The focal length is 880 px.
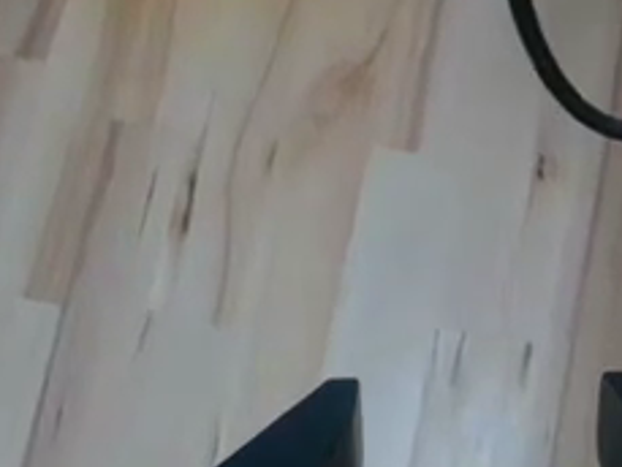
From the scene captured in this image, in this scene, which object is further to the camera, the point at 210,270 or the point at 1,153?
the point at 1,153

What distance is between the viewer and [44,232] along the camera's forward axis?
42.8 centimetres

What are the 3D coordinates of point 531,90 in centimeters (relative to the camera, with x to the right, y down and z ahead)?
(9.1, -5.9, 35.7)

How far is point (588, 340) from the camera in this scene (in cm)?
32.5

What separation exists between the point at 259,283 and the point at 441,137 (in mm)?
99

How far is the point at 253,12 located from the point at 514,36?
12.3cm

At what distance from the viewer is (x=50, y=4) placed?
45.9cm

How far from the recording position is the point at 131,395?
39.2cm

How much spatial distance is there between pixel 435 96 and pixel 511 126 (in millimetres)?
36

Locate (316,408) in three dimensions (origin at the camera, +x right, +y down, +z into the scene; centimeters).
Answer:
(0.1, 1.9, 9.5)

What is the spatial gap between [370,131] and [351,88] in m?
0.023

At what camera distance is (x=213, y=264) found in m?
0.392

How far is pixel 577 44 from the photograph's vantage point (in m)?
0.354

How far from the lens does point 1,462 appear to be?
1.339 ft

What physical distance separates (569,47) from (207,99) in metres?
0.164

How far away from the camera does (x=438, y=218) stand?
0.358 m

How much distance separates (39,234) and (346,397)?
356 mm

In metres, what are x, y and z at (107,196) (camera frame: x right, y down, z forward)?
(-0.093, -0.017, 0.420)

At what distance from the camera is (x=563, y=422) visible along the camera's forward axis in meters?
0.322
